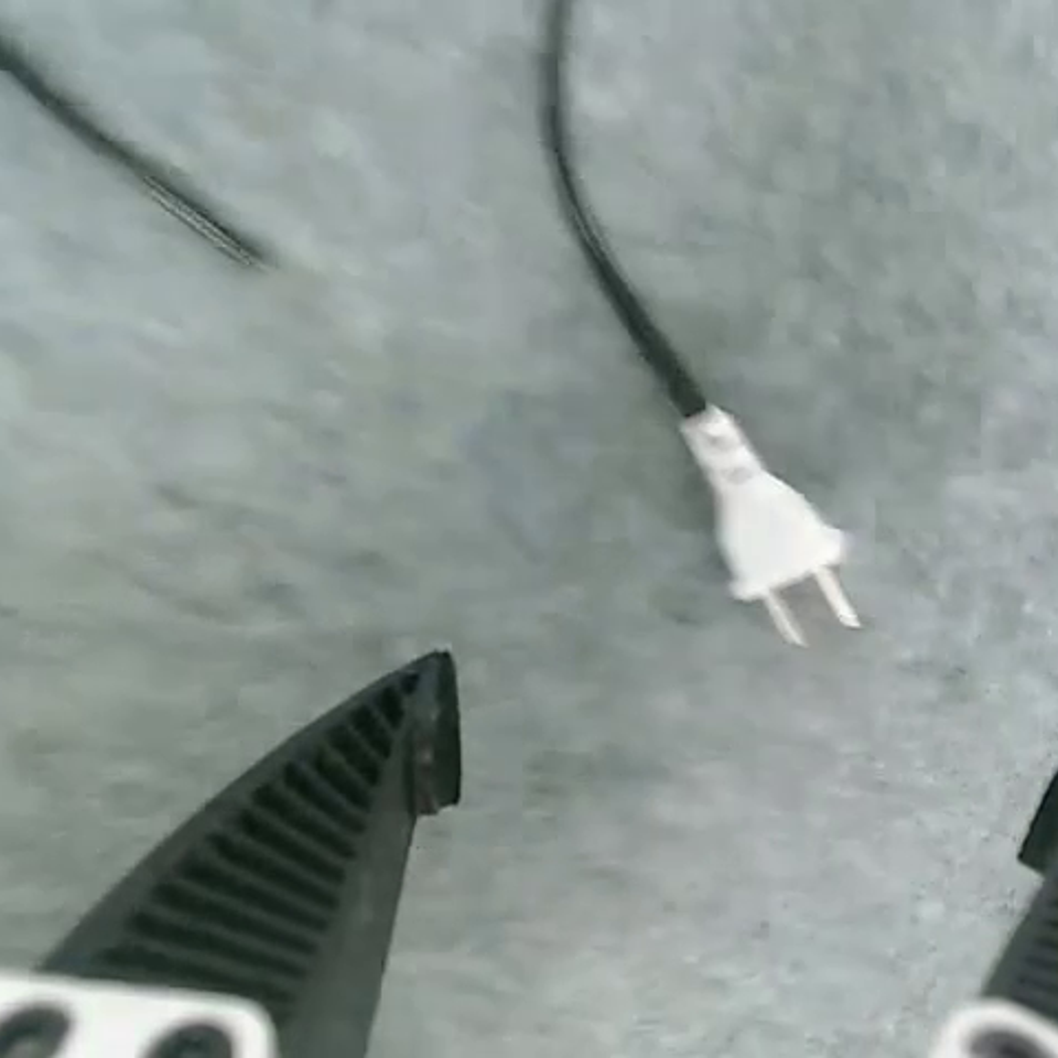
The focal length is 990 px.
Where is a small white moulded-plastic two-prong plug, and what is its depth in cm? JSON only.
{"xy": [779, 545], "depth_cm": 21.5}
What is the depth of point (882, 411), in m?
0.22
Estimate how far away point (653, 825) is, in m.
0.22
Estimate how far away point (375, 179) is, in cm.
19.0
